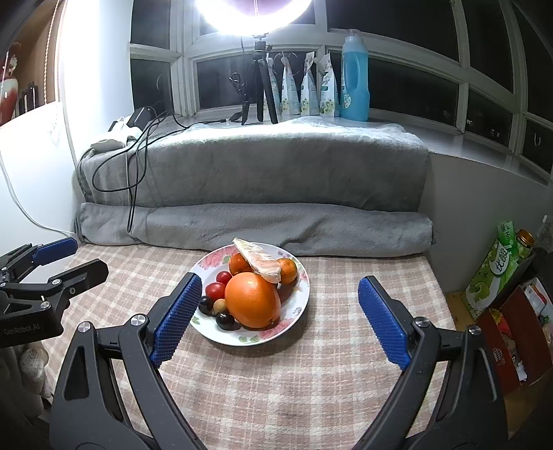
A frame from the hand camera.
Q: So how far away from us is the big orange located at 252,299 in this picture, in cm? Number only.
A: 22.7
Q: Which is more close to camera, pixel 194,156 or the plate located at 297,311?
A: plate located at 297,311
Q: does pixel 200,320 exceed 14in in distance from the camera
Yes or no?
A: no
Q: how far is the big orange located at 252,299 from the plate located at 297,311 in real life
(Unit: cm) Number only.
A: 6.1
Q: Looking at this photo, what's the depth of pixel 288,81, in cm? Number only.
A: 58.9
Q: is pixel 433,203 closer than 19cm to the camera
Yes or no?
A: no
